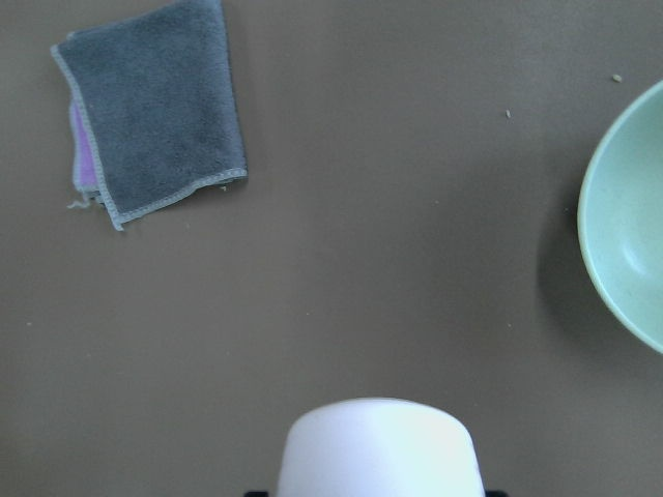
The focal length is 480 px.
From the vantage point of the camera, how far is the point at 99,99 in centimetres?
32.8

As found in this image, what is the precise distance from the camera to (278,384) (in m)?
0.31

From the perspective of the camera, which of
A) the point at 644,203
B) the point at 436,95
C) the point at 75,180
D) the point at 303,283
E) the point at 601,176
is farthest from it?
the point at 75,180

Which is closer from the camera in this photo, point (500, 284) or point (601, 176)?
point (601, 176)

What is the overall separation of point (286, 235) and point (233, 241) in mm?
37

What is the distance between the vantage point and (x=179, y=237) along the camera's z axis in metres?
0.33

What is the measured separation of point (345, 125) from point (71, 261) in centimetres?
22.3

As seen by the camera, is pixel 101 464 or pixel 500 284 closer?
pixel 500 284

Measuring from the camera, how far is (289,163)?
0.995ft

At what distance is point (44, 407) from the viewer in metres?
0.36

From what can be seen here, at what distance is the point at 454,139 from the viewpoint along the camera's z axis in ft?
0.91

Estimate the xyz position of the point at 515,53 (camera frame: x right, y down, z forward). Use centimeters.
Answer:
(10.2, -10.8, 26.7)

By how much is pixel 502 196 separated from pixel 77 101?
0.29m

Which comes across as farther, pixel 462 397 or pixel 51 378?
pixel 51 378

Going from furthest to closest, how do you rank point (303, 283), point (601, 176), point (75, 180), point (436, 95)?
point (75, 180) > point (303, 283) > point (436, 95) > point (601, 176)

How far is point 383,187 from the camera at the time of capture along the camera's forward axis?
0.29m

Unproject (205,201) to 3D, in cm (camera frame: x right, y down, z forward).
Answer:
(-8.5, -3.0, 32.0)

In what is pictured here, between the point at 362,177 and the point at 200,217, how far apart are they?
11.3 cm

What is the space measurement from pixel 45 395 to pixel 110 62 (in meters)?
0.25

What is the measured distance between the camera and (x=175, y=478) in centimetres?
33.2

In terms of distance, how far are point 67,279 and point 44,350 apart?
59 millimetres

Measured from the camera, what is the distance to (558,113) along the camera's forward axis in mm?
262

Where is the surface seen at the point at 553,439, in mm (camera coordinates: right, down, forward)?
(124, 108, 267)
